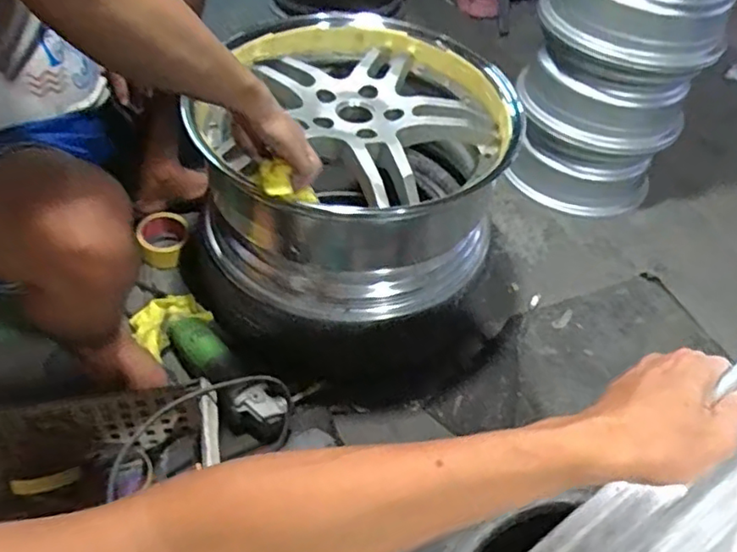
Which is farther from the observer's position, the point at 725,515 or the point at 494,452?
the point at 725,515

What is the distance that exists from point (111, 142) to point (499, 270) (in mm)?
712

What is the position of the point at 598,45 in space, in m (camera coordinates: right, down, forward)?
(0.440, -0.441, 1.189)

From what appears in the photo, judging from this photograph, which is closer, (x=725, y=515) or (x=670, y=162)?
(x=725, y=515)

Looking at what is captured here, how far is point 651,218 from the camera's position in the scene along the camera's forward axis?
1.34 m

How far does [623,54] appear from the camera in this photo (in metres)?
1.18

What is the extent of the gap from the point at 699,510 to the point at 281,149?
531 mm

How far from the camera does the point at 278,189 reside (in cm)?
72.5

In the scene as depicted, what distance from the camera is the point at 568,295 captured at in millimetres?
1177

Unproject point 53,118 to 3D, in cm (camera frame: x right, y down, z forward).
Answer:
(-39.1, -19.6, 78.0)

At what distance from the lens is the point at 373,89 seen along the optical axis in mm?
954

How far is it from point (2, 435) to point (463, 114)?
775 millimetres

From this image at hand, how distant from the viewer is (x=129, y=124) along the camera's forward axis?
3.086 ft

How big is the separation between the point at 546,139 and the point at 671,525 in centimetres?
103.1

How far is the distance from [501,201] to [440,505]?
107.9 cm

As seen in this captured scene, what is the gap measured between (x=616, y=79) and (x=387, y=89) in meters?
0.51

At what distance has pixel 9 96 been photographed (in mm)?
748

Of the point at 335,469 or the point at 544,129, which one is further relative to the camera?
the point at 544,129

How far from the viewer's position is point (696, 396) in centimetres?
35.2

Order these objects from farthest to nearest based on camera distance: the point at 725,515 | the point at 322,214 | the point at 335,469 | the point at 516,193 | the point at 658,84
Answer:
the point at 516,193 > the point at 658,84 > the point at 322,214 > the point at 725,515 > the point at 335,469

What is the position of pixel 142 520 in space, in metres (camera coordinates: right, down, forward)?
(-0.111, 0.120, 0.303)

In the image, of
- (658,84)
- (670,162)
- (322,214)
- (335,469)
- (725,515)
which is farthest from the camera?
(670,162)

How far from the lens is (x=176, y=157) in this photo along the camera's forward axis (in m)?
1.20
